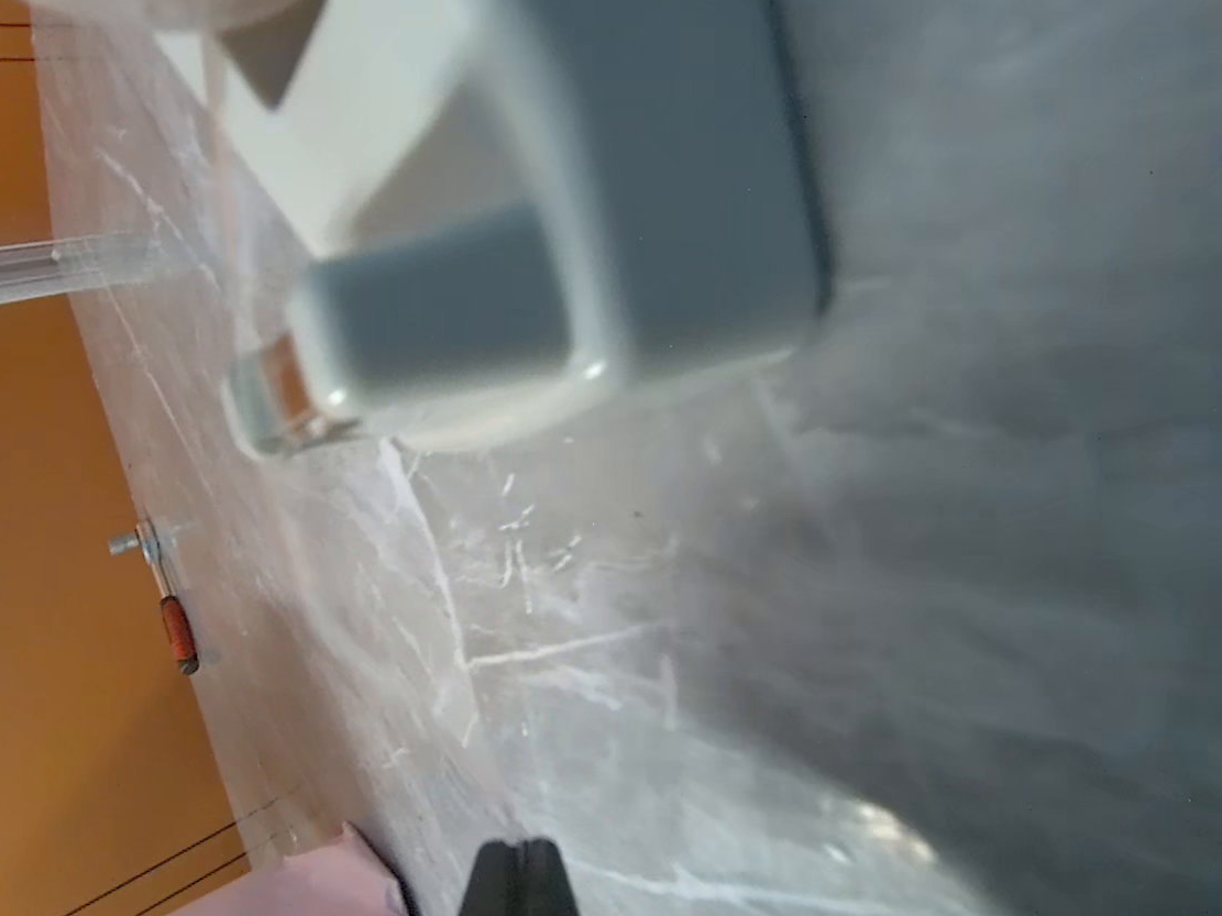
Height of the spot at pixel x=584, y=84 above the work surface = 1 inch
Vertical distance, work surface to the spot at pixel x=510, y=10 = 1 inch
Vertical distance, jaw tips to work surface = 1 inch
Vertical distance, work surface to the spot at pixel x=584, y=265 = 1 inch
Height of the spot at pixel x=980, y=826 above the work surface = 0 inches
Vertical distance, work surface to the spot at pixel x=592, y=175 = 1 inch
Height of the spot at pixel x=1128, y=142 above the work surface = 0 inches
